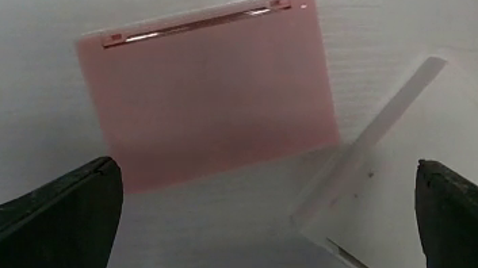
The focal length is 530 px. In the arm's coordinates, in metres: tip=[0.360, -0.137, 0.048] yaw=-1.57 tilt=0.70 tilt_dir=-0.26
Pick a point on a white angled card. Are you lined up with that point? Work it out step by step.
White angled card: at (356, 211)
Spot straight below the gripper: (250, 143)
Gap right in the picture ≈ 0.036 m
Gap up in the picture ≈ -0.024 m
Picture right, in the arm's axes = (cos(yaw), sin(yaw)) = (cos(-1.57), sin(-1.57)) = (0.001, -1.000)
Picture up, in the arm's axes = (-sin(yaw), cos(yaw)) = (1.000, 0.001)
Move = gap right * picture right + gap up * picture up = 0.036 * (0.001, -1.000) + (-0.024) * (1.000, 0.001) = (-0.024, -0.036) m
Goal = tip + move = (0.360, -0.137) + (-0.024, -0.036) = (0.336, -0.173) m
Length of the move = sqrt((-0.024)^2 + (-0.036)^2) = 0.043 m
Lined up (within 0.02 m)? 0.043 >= 0.02, so no
